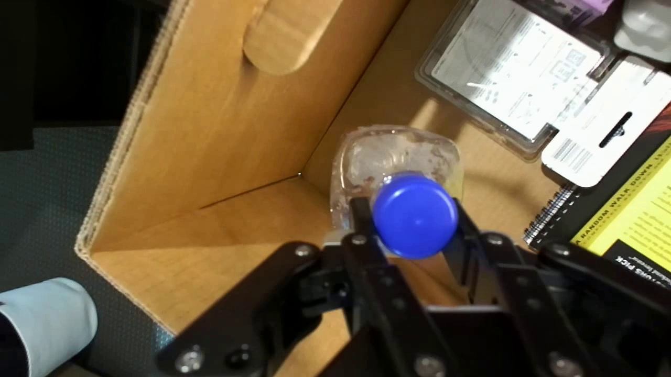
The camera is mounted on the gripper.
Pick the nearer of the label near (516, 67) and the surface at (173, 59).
the surface at (173, 59)
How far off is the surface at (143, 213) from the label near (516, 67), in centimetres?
~29.4 centimeters
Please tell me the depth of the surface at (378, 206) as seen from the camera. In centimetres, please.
~14.2 centimeters
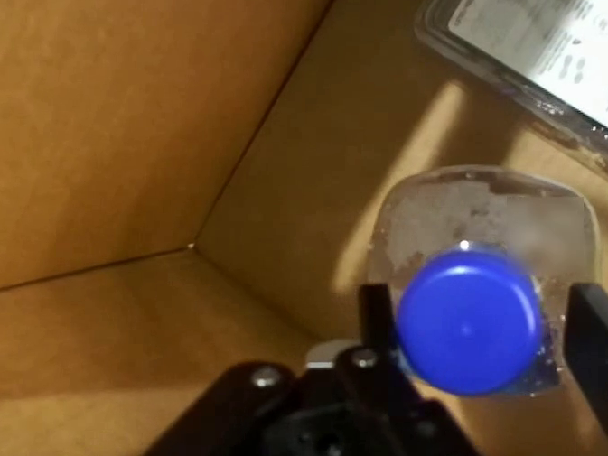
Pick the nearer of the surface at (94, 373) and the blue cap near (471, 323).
the blue cap near (471, 323)
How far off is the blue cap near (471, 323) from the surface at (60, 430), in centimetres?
~10.7 centimeters
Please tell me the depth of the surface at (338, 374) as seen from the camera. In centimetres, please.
~12.3 centimeters
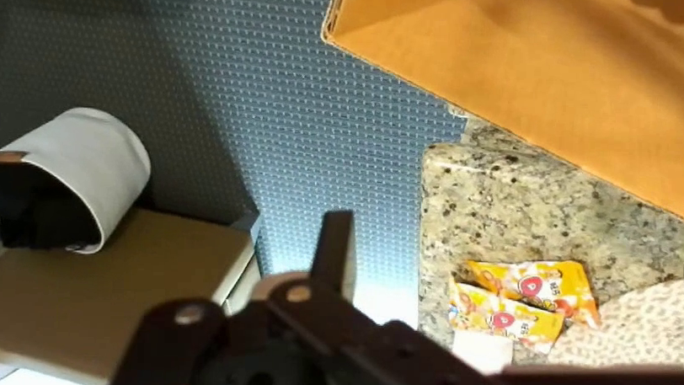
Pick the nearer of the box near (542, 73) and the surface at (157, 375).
the surface at (157, 375)
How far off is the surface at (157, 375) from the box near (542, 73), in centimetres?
~30.8 centimeters
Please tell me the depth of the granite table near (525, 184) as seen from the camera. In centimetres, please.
~48.5 centimeters
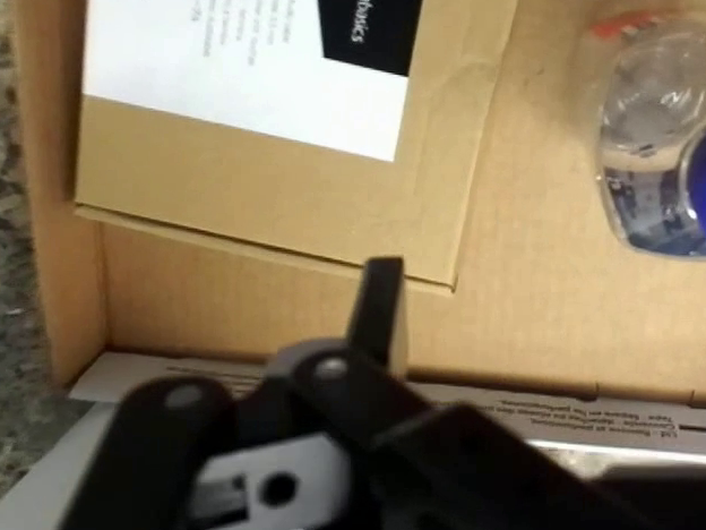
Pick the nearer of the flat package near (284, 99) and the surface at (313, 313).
the flat package near (284, 99)
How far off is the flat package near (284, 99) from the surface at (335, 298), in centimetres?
~10.0 centimeters
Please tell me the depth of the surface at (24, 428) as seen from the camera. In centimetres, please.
~46.3 centimeters
